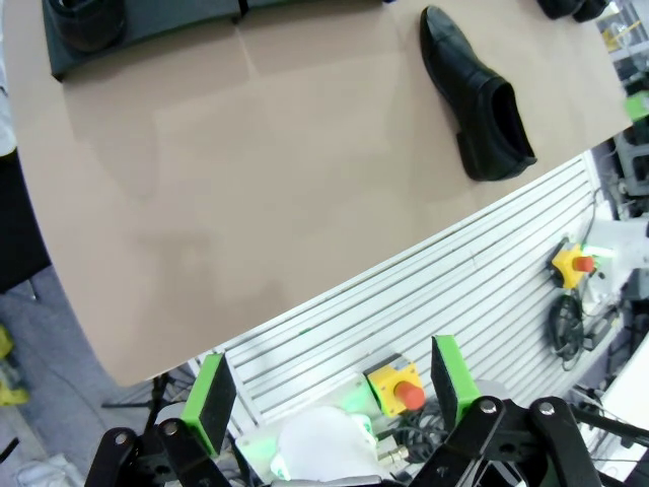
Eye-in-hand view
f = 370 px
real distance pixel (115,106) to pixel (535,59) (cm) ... 69.1
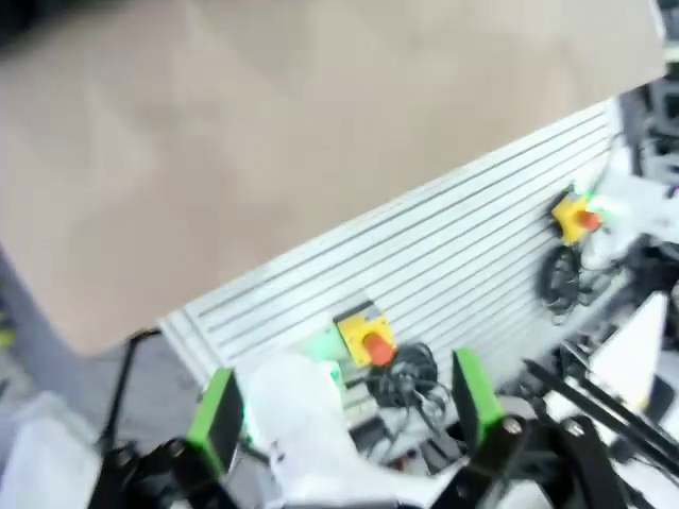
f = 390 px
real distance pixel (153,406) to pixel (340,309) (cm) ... 119.3
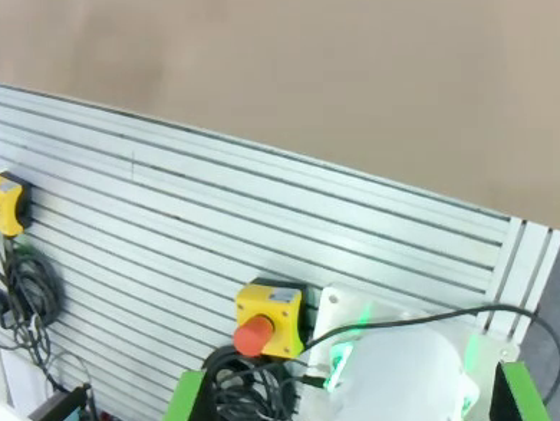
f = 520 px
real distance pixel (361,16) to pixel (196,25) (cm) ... 14.7
